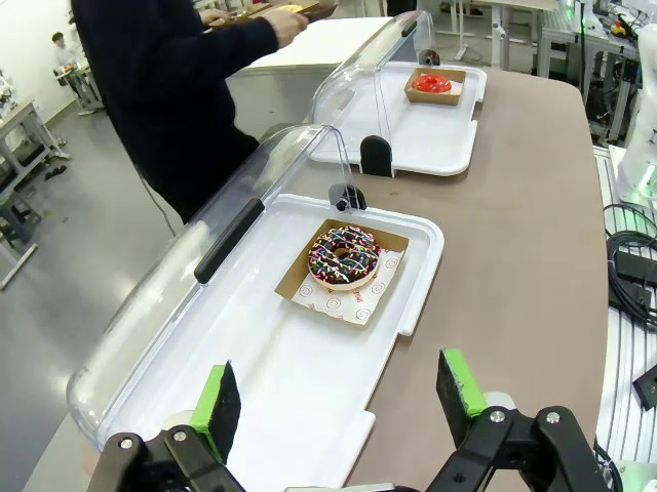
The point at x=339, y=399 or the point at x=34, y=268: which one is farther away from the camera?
the point at x=34, y=268

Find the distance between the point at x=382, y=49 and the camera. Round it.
23 inches

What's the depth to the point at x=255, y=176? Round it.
15 inches

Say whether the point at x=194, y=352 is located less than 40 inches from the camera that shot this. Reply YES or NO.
YES

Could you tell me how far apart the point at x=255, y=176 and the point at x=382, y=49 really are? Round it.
15 inches

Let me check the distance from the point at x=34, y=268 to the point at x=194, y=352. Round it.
102 inches

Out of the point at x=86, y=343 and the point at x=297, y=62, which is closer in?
the point at x=297, y=62

